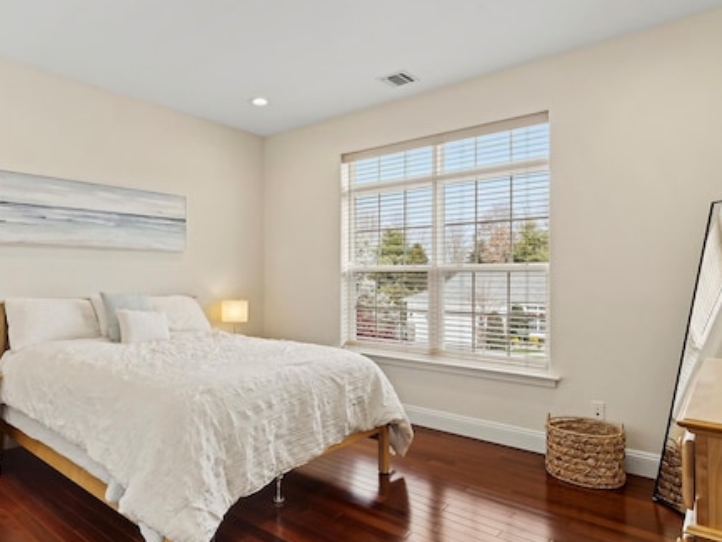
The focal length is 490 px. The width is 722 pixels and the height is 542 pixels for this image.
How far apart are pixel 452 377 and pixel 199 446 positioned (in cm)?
242

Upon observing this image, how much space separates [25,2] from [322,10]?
160 cm

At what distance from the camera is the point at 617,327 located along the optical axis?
3.27 metres

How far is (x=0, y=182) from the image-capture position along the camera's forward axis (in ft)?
10.1

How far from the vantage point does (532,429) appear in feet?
11.6

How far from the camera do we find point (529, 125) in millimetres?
3622

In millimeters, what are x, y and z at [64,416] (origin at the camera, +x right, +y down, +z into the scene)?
(-1471, 719, 2273)

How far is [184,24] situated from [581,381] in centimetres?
331

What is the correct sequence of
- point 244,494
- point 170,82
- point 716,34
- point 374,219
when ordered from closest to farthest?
1. point 244,494
2. point 716,34
3. point 170,82
4. point 374,219

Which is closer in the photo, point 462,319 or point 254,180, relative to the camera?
point 462,319

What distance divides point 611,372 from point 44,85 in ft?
14.1

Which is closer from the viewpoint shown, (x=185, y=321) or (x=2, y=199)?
(x=2, y=199)

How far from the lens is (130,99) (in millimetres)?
3880

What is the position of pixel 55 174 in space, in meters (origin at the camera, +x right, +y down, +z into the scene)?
(-2.24, -0.71, 3.39)

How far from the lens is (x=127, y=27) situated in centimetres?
280

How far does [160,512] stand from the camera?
173 cm

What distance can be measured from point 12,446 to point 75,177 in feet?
6.44

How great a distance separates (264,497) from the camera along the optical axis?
8.51ft

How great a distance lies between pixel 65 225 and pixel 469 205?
3.04 meters

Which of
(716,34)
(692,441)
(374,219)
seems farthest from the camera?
(374,219)

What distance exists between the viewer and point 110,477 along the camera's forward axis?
1988mm

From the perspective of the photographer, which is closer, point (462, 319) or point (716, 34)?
point (716, 34)

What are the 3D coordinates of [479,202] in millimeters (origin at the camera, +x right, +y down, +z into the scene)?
(870, -513, 3858)
